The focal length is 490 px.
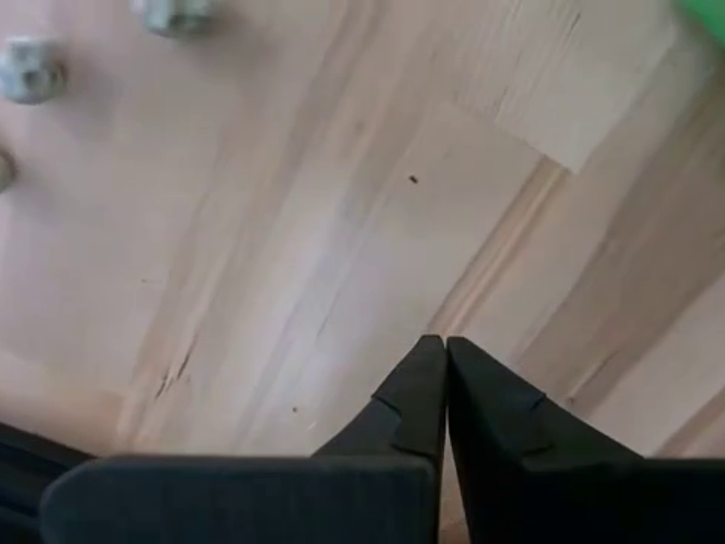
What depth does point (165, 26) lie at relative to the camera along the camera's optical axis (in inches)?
4.73

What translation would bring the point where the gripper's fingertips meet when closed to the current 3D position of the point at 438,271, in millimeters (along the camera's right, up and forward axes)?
(3, 20, 35)

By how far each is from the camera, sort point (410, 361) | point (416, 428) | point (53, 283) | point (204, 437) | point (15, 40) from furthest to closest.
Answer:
point (204, 437), point (53, 283), point (15, 40), point (410, 361), point (416, 428)

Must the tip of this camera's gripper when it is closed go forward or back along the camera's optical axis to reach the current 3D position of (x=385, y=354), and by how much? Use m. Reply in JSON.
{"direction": "forward", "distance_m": 0.049}

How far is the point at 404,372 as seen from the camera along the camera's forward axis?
0.083 m

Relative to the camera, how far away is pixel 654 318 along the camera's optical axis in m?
0.143

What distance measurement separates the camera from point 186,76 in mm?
125

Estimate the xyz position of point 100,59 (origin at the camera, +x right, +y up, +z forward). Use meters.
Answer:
(-0.064, 0.052, 0.125)

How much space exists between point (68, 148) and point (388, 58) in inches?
3.46

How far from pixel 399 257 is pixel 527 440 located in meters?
0.086

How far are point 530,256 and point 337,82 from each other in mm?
71

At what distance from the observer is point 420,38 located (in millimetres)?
116

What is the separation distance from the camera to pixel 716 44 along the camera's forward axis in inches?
4.33

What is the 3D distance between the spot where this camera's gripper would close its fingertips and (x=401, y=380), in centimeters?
3.1

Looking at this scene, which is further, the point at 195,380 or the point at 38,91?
the point at 195,380

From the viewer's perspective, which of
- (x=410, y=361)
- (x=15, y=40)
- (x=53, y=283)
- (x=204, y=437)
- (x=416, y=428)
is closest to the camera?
(x=416, y=428)

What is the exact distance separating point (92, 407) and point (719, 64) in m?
0.214

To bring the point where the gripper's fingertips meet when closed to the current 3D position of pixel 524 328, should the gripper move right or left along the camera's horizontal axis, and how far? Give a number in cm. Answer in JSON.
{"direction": "right", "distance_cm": 3.1}

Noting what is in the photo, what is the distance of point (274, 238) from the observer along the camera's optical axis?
0.142m

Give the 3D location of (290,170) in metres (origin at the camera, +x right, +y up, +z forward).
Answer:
(-0.019, 0.027, 0.133)

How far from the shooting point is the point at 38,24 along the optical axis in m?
0.123

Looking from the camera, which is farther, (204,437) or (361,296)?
(204,437)

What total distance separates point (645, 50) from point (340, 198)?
8.5 centimetres

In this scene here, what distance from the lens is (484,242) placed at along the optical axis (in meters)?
0.137

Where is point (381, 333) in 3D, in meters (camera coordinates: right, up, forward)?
(0.006, -0.019, 0.154)

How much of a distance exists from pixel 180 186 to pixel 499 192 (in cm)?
8.7
